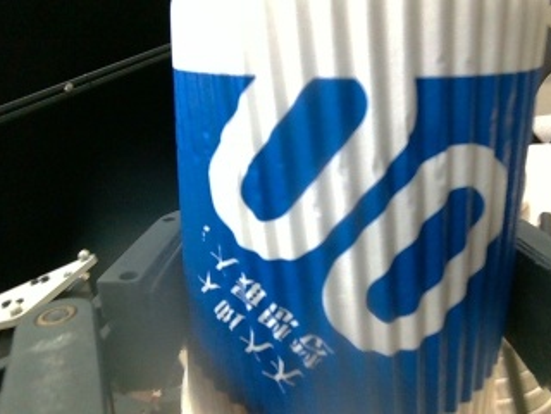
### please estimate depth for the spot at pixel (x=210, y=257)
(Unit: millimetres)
62mm

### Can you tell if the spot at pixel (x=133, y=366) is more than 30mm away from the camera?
Yes

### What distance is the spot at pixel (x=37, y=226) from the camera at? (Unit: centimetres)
112.2cm

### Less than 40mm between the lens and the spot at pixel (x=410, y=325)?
No

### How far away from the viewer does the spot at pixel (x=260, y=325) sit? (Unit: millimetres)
60mm

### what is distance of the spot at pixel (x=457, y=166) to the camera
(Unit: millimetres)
51mm

